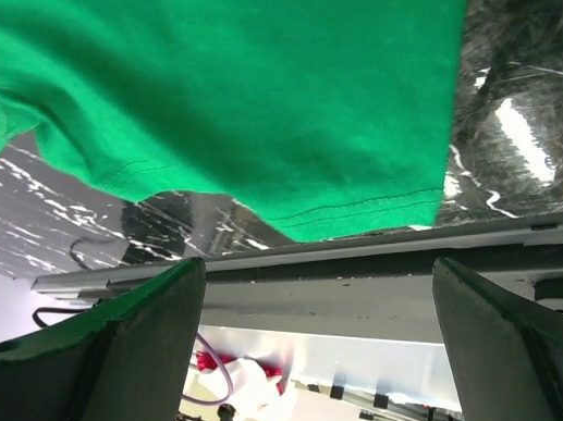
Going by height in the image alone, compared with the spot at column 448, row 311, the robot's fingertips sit higher.
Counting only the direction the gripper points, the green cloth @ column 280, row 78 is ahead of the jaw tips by 0.018 m.
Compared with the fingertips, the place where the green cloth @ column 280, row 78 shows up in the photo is higher.
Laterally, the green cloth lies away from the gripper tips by 0.009 m left.
